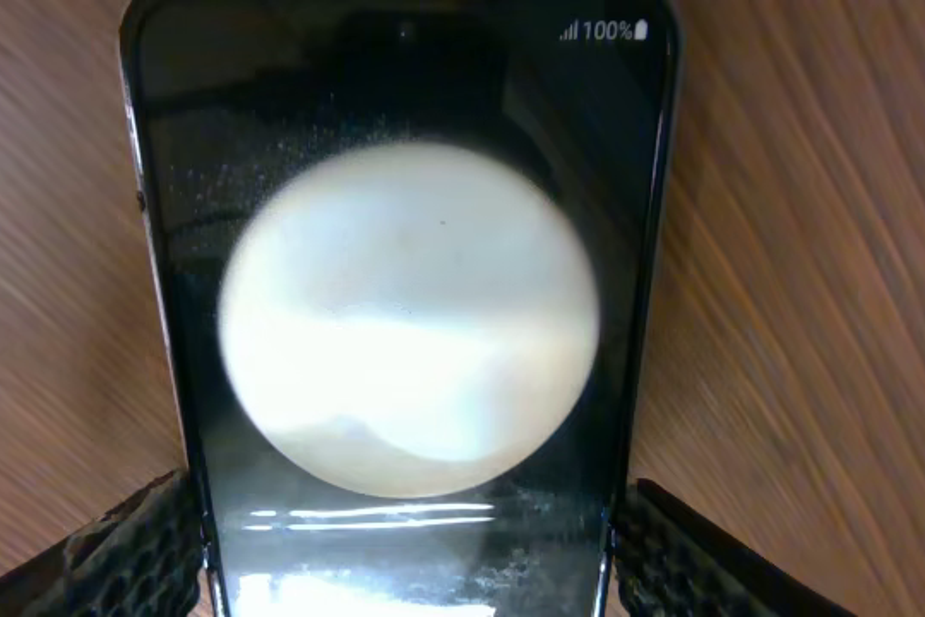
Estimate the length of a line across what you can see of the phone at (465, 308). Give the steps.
Real span: about 7.2 cm
Endpoints: (161, 308), (646, 308)
Span in pixels = 646 - 161 = 485 px
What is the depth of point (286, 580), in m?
0.096
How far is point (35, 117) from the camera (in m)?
0.082
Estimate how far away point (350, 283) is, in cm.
7.8
